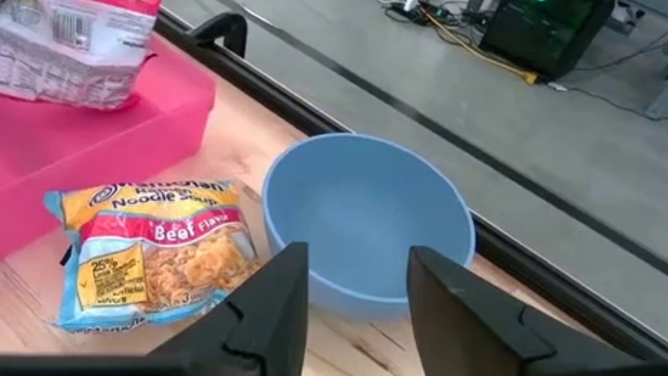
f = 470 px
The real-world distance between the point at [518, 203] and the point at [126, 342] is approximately 178.4 centimeters.
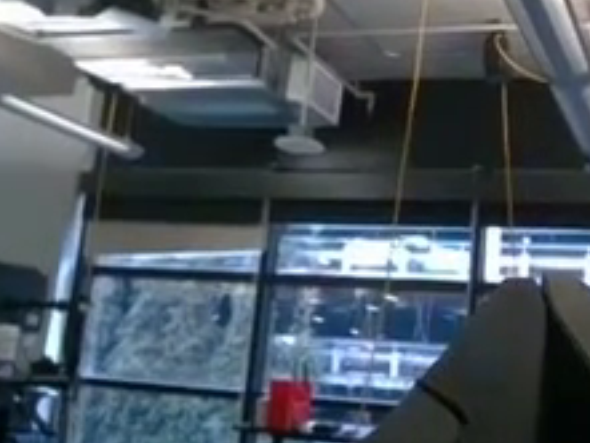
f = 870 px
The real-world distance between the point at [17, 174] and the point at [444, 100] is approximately 258.4 centimeters.
